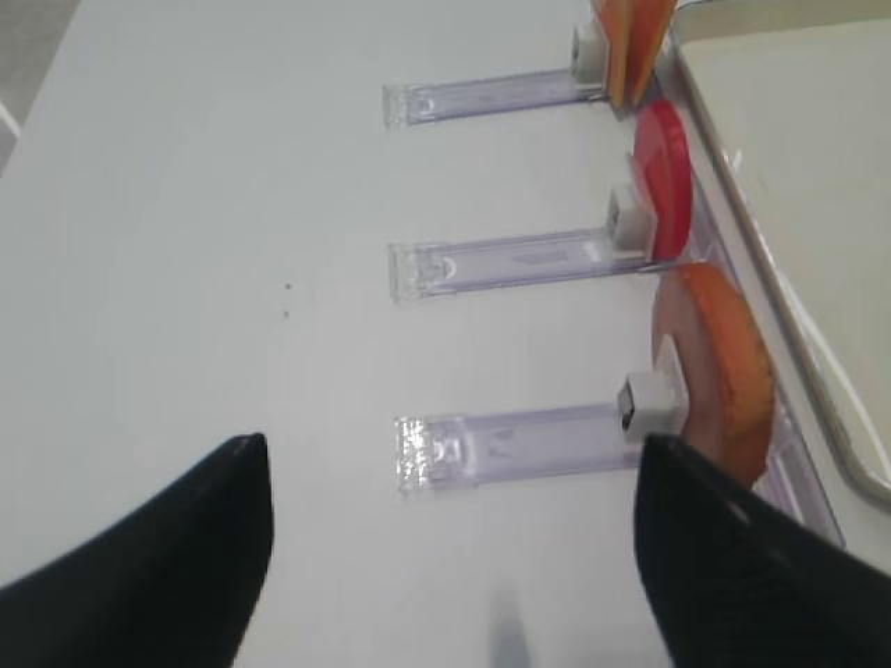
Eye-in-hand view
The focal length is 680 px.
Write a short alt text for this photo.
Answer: Toy food pieces attached to clear plastic strips on a white surface, next to a cream tray.
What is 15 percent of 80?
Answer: 12
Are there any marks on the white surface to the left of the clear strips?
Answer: Yes, there are two small dark dots close together.
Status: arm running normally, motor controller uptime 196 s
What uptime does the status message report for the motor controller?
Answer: 196 s
Horizontal alignment with the tomato slice at (664, 178) requires moving which way, left or right?
Answer: Right.
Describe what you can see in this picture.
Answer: Dark gripper fingers reach in from the bottom over a white surface, where orange, red and brown toy food pieces with white blocks on them stand by clear strips and a pale tray.
